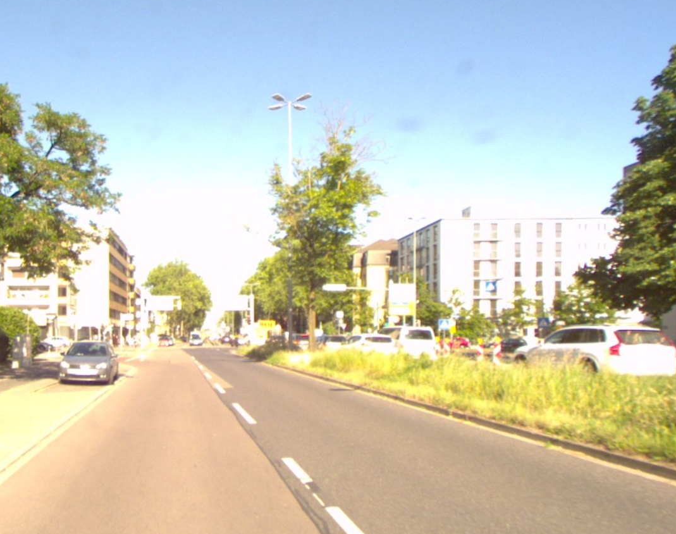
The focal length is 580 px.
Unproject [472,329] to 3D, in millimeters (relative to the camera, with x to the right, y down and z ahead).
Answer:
(16680, 9129, 87091)

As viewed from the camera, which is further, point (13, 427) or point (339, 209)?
point (339, 209)

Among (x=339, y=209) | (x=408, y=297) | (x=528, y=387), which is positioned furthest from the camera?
(x=408, y=297)

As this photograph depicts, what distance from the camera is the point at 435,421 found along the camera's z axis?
11221 millimetres

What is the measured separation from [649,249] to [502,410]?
86.6ft

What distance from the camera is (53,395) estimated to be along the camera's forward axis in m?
14.5

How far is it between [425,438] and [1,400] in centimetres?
1005

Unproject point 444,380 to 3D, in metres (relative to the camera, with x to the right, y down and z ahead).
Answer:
(2.19, 2.63, 14.06)

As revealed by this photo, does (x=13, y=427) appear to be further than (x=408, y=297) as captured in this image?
No

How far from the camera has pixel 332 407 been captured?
1338cm

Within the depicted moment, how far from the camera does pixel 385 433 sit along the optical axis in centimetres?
989

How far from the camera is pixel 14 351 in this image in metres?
28.5

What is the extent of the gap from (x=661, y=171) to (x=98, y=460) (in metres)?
31.9

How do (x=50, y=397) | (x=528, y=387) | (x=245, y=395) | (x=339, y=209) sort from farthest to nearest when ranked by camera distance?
1. (x=339, y=209)
2. (x=245, y=395)
3. (x=50, y=397)
4. (x=528, y=387)

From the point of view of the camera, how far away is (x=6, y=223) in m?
12.6

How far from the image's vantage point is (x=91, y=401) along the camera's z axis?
1358 cm

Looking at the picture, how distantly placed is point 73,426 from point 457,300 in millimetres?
78262

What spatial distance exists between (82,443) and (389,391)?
822cm

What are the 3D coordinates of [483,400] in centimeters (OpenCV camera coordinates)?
(238, 244, 1121)

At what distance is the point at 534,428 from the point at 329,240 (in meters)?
18.9

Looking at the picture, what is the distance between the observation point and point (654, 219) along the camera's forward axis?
1309 inches

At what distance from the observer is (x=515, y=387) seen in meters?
11.0

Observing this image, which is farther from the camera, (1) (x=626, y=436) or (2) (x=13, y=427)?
(2) (x=13, y=427)
